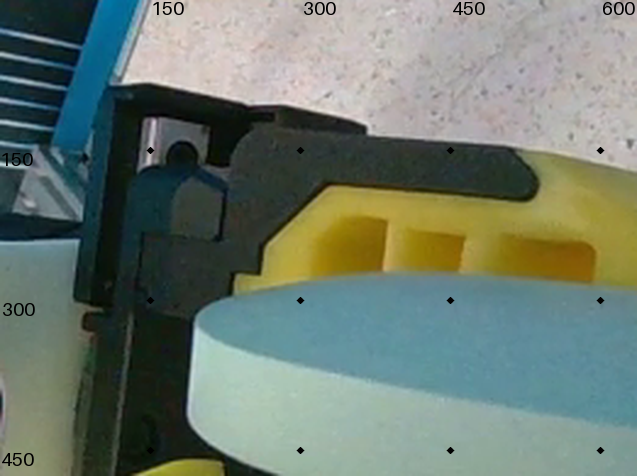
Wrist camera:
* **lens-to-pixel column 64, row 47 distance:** 748 mm.
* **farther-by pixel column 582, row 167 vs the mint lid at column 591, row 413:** 46 mm.
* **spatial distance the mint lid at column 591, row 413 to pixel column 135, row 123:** 102 mm.
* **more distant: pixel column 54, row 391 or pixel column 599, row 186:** Pixel column 54, row 391.
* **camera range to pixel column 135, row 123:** 144 mm.
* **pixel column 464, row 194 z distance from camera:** 105 mm.
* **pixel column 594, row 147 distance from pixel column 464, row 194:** 316 mm.
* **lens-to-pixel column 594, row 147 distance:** 403 mm.
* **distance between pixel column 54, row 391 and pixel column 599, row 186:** 83 mm.
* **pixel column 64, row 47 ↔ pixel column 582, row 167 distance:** 701 mm.
